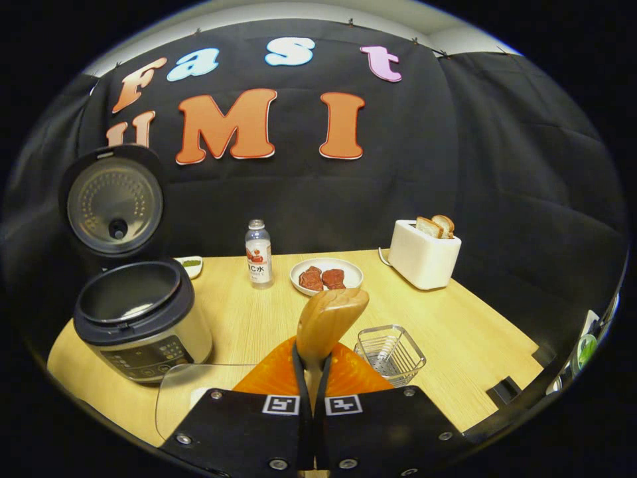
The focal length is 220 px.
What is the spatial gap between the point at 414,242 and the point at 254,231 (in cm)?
42.1

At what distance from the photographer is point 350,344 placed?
1.145ft

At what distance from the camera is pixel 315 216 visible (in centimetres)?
78.1

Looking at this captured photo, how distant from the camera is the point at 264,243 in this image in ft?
1.685

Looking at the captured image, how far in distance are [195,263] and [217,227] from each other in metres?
0.174

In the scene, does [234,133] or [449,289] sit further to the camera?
[234,133]

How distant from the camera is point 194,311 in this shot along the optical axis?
9.70 inches

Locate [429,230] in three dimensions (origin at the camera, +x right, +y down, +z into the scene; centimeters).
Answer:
(29.3, -2.6, 50.3)

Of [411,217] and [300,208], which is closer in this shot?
[300,208]

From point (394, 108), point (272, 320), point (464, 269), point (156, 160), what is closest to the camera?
point (156, 160)

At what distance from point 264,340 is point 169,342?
20.7 centimetres

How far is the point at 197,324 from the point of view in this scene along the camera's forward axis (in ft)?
0.799

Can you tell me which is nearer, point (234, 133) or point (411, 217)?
point (234, 133)

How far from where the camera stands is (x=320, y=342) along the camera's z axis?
0.101 m

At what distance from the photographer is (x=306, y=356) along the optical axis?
0.338 feet

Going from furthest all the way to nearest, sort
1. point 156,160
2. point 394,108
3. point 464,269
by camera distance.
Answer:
point 464,269
point 394,108
point 156,160

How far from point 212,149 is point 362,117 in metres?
0.561

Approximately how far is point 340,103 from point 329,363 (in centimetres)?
83.8

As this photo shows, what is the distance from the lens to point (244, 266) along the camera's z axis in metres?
0.678

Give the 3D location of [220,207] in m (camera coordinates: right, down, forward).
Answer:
(-0.353, -0.132, 0.702)

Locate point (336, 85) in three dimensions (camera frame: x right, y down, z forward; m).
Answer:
(0.078, -0.657, 0.594)

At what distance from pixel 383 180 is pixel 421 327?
61.2cm

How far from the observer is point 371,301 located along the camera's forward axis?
487mm
